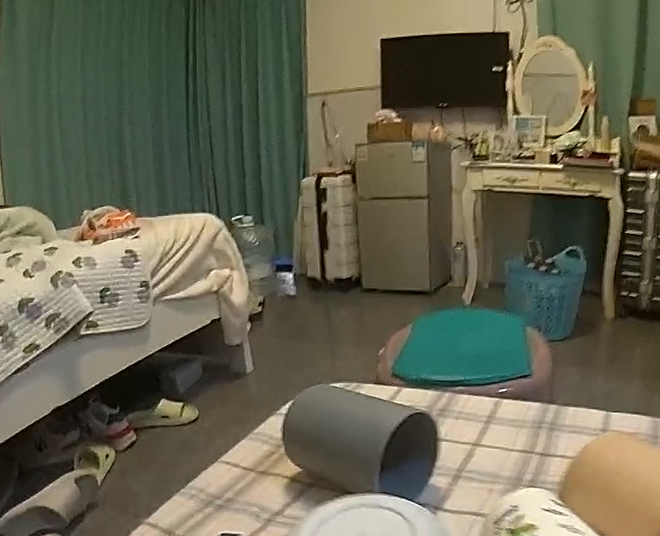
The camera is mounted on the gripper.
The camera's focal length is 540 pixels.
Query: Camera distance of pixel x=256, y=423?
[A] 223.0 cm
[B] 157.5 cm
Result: B
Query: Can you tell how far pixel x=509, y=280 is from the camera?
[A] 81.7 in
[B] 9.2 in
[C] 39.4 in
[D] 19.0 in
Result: A
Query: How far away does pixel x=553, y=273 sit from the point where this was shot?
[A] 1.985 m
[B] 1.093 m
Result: A
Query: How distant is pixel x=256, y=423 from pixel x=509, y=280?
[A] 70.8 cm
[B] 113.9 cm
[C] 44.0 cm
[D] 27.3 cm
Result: B
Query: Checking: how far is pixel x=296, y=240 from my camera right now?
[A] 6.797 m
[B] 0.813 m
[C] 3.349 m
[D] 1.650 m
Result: C
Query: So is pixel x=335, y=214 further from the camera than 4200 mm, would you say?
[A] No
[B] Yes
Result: A
